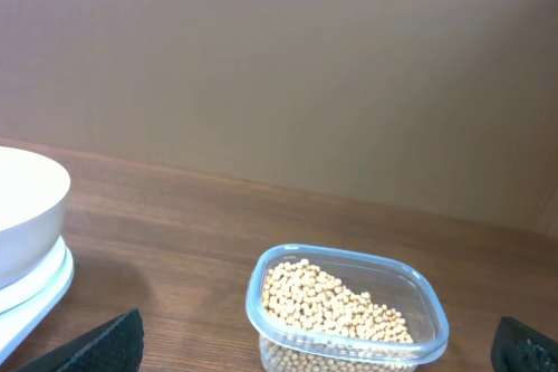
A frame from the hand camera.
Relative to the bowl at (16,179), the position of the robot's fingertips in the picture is lower.
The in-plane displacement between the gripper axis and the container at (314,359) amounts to 0.2in to the left and 5.6in down.
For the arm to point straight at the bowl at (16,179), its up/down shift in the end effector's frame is 1.9in down.
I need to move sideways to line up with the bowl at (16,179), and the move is 11.1in to the left.
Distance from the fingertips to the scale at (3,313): 11.5in.
